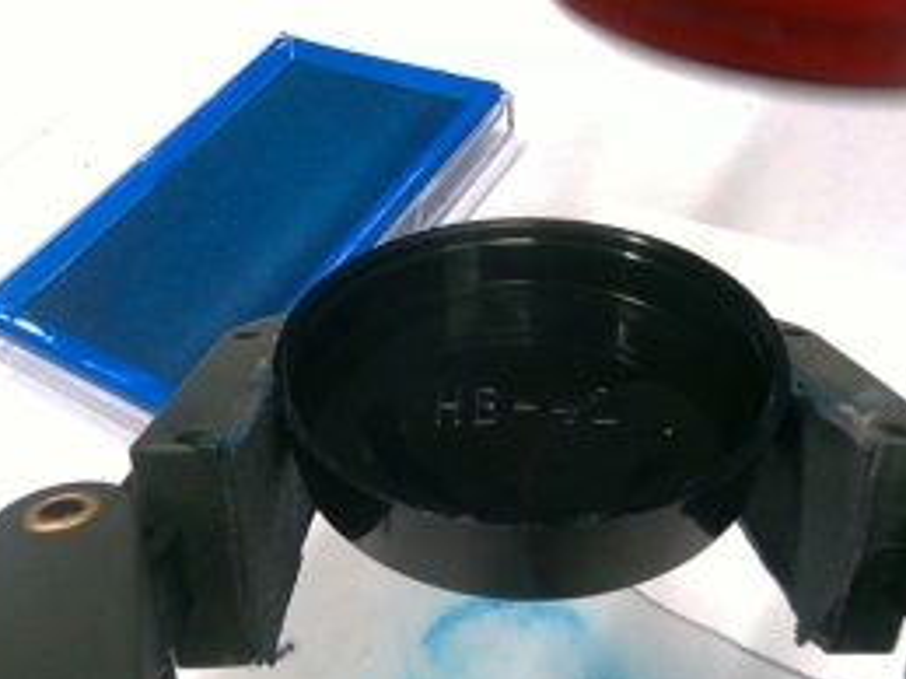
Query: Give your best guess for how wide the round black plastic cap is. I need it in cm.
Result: 5.5cm wide.
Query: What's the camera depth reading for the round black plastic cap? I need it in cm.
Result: Depth: 10.2cm.
